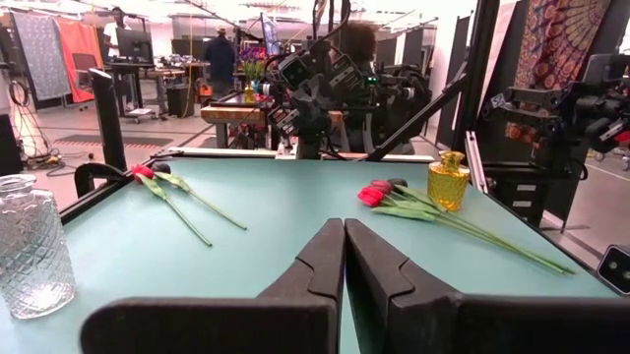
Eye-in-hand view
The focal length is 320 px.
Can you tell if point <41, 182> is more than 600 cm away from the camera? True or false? False
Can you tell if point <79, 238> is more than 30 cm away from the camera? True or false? True
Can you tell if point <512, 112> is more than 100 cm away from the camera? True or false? False
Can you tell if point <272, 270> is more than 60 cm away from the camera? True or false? False
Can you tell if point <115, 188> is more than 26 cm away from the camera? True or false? True
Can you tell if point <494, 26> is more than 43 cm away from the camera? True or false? True
